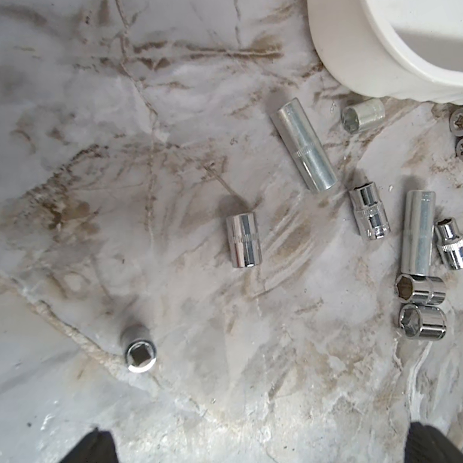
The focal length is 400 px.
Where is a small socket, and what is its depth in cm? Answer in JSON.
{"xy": [419, 289], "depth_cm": 23.5}
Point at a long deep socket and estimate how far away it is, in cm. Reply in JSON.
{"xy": [419, 200], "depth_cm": 24.1}
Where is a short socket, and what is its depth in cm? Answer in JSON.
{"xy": [371, 215], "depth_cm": 22.5}
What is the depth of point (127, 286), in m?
0.191
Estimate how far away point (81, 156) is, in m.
0.183
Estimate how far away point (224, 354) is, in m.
0.208
